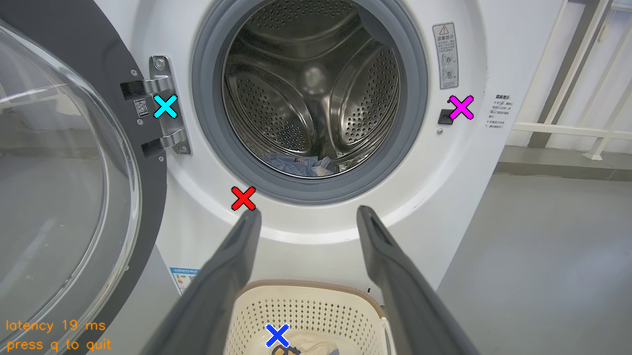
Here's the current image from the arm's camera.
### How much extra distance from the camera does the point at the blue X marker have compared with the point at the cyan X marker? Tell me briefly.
Close to 16.5cm.

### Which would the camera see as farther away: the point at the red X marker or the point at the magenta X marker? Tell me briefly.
That's the point at the red X marker.

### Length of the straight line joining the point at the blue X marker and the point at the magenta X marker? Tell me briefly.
Roughly 53.2cm.

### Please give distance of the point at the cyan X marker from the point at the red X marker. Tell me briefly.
Around 18.1cm.

